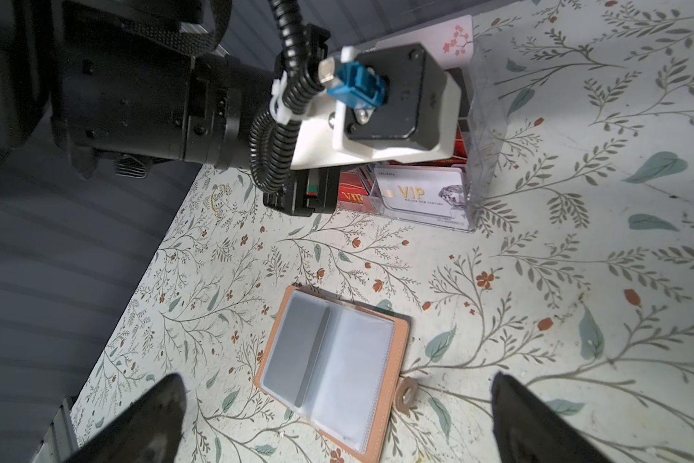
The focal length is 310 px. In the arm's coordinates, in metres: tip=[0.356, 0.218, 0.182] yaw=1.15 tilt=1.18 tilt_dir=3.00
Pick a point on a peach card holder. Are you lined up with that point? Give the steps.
Peach card holder: at (329, 366)
Spot straight below the gripper: (478, 426)
Error right in the picture: about -0.116 m
Error up in the picture: about 0.048 m
Picture right, in the arm's axes = (cos(yaw), sin(yaw)) = (cos(1.15), sin(1.15)) = (0.408, 0.913)
Picture up, in the arm's axes = (-sin(yaw), cos(yaw)) = (-0.913, 0.408)
Move = error right * picture right + error up * picture up = -0.116 * (0.408, 0.913) + 0.048 * (-0.913, 0.408) = (-0.091, -0.086) m
New position = tip + move = (0.356, 0.218) + (-0.091, -0.086) = (0.265, 0.132) m
Length of the move = sqrt((-0.091)^2 + (-0.086)^2) = 0.125 m
Lined up (within 0.02 m)? 0.125 >= 0.02, so no
